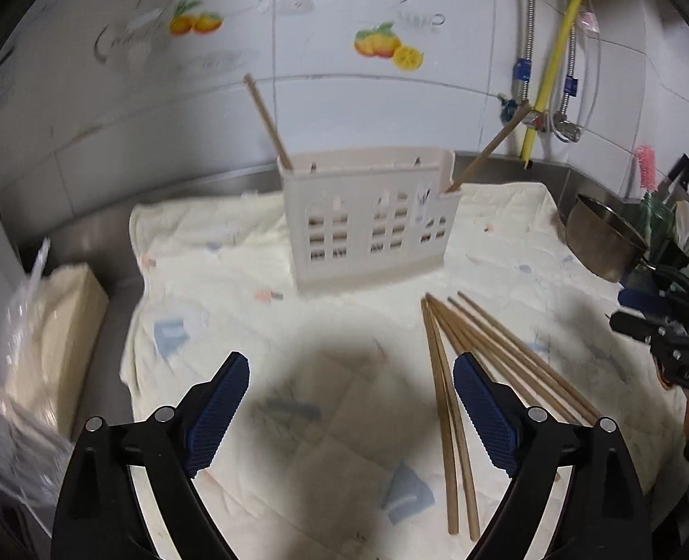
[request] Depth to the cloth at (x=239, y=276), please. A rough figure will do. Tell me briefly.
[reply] Maybe 32 cm.
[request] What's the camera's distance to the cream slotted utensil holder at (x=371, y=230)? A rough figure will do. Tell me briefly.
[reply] Approximately 27 cm.
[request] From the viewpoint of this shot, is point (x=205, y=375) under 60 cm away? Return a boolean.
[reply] True
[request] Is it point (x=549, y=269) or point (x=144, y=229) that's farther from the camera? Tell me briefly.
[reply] Point (x=549, y=269) is further away.
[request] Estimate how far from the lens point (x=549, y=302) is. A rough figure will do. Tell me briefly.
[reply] Depth: 30 cm.
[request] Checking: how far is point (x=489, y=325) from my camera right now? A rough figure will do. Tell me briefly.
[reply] Looks like 28 cm.
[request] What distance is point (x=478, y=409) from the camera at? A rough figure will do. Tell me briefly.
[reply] Around 8 cm.
